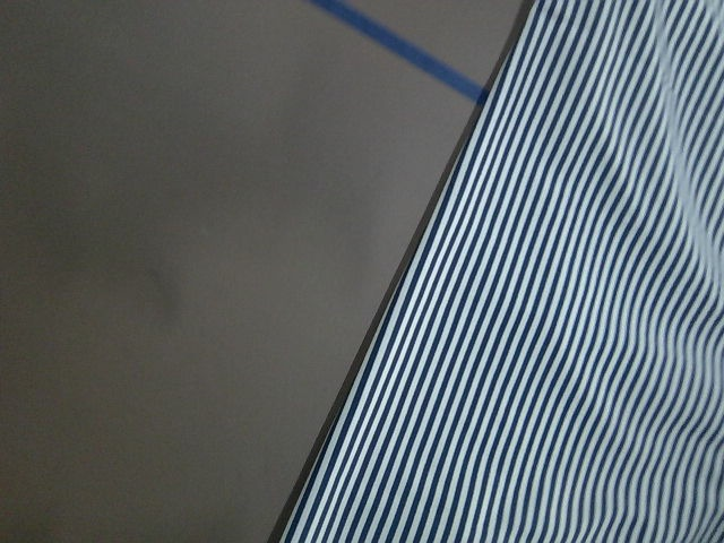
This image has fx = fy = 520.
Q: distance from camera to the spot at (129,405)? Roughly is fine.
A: The distance from the camera to the spot at (129,405) is 0.22 metres.
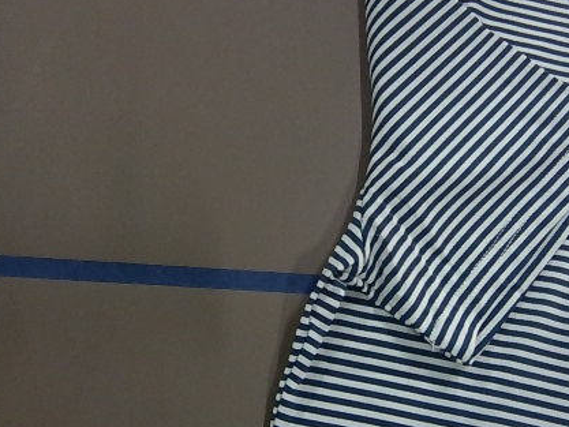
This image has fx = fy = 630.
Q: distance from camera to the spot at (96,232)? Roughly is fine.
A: The distance from the camera to the spot at (96,232) is 0.31 metres.
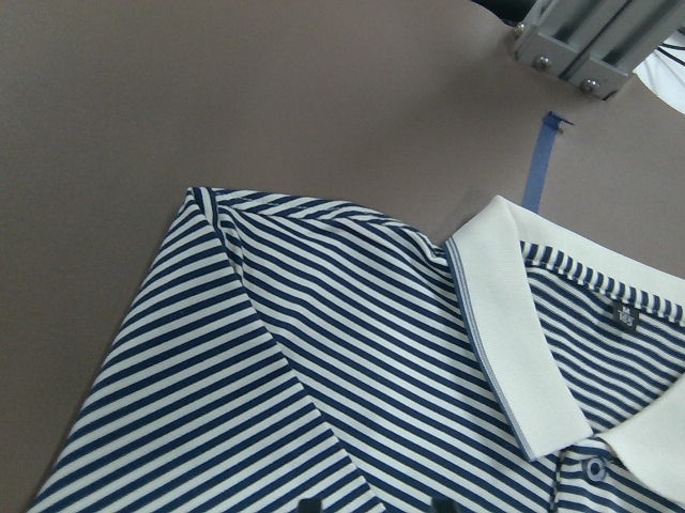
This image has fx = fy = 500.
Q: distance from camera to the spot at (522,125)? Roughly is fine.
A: The distance from the camera to the spot at (522,125) is 0.30 metres.
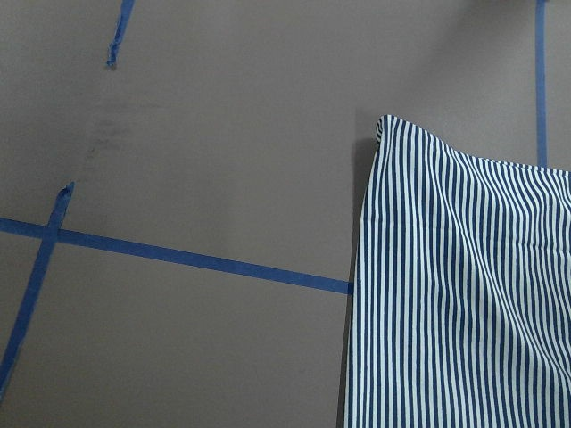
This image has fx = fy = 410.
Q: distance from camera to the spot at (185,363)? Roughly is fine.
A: The distance from the camera to the spot at (185,363) is 0.30 metres.
